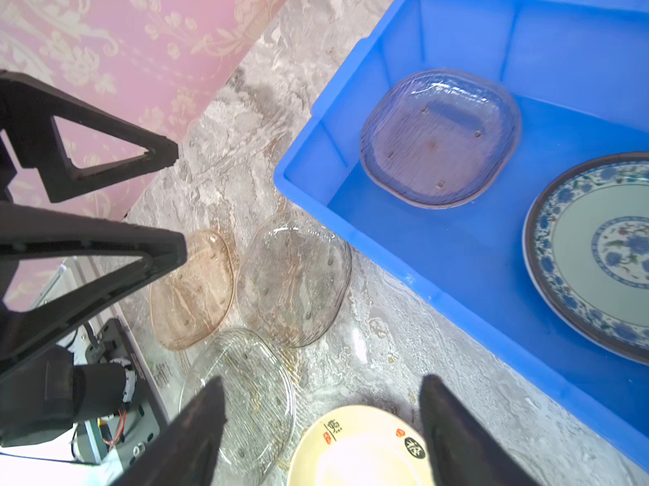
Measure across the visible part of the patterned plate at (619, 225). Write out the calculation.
Physical size ≈ 14.7 cm
Edges: (618, 154), (618, 353)
Apparent size = 353 - 154 = 199 px
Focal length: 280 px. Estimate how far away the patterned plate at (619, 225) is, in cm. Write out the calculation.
Depth = focal length * physical size / apparent size = 280 * 14.7 / 199 = 20.7 cm
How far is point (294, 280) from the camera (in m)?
0.338
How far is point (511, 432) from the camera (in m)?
0.223
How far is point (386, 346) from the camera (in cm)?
27.7
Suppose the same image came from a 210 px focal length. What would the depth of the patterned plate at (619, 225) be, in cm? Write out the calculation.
Depth = focal length * physical size / apparent size = 210 * 14.7 / 199 = 15.5 cm
